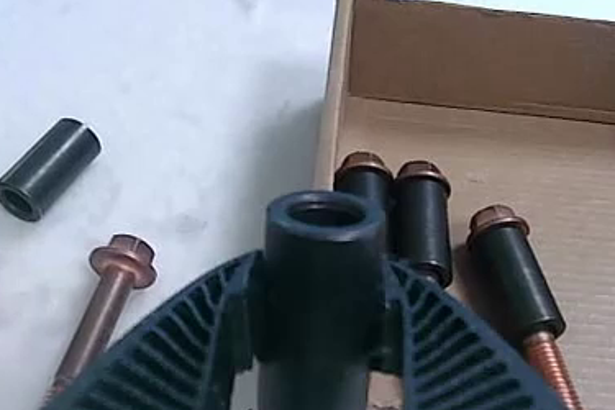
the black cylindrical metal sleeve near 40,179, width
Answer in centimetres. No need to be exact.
Approximately 2 centimetres.
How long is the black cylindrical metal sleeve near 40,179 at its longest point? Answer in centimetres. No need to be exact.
That's around 4 centimetres.
